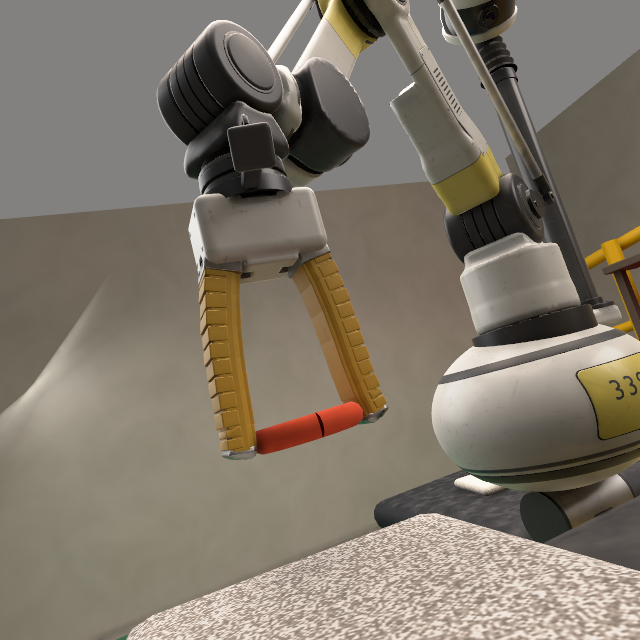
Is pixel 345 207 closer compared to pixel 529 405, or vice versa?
pixel 529 405

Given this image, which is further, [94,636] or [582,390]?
[94,636]

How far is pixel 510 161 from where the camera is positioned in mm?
4846

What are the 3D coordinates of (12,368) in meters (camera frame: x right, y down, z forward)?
(-1.855, 0.293, 2.928)

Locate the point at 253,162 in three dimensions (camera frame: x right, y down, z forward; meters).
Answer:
(-0.037, -0.087, 0.268)

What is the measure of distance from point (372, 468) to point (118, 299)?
2134 mm

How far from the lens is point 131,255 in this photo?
3340mm

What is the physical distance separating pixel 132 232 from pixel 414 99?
3.08 meters

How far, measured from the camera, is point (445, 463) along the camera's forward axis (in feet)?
12.29

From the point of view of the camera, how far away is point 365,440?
3573 mm

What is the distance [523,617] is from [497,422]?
0.49 m

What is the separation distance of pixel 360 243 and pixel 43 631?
10.712 feet

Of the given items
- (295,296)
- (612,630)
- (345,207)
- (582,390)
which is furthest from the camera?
(345,207)

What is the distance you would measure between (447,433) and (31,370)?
2978 mm

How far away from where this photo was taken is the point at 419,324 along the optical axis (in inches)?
157.04

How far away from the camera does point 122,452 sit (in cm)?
301.3

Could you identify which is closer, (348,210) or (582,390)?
(582,390)

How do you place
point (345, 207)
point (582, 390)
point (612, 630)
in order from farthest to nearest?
point (345, 207), point (582, 390), point (612, 630)

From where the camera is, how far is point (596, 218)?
13.552 feet

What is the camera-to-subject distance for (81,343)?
309.2 centimetres

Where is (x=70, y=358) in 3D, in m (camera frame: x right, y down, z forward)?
(-1.567, 0.242, 3.049)

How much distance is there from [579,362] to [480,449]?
0.17 m

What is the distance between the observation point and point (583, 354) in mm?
621
